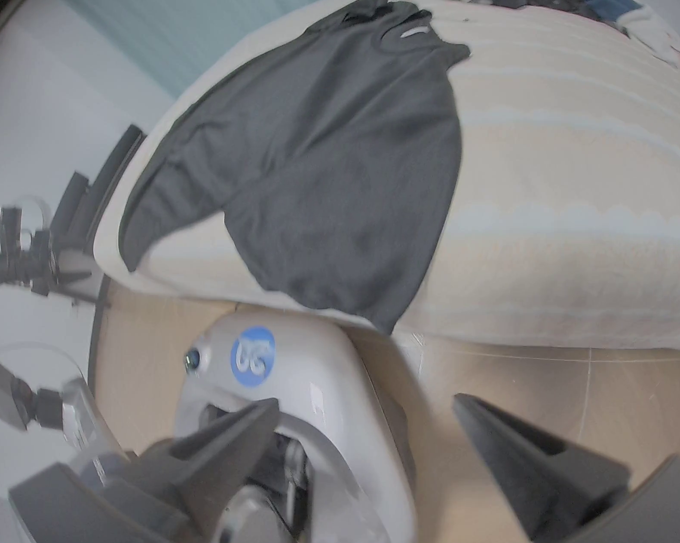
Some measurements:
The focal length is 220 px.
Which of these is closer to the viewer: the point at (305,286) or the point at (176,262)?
the point at (305,286)
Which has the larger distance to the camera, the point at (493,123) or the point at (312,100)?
the point at (312,100)
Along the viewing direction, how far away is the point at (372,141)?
approx. 13.1 cm
